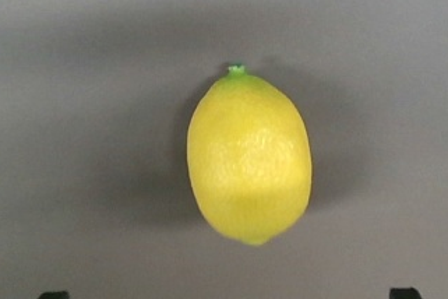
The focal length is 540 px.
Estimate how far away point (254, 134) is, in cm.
25.6
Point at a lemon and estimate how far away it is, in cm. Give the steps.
Pixel: (249, 159)
Opposite edges: (191, 118), (307, 205)
Apparent size = √((307 − 191)² + (205 − 118)²) = 145 px
Physical size ≈ 7.3 cm
Depth = focal length × physical size / apparent size = 540 × 7.3 / 145 = 27.2 cm
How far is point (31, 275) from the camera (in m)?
0.342
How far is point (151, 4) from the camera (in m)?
0.295
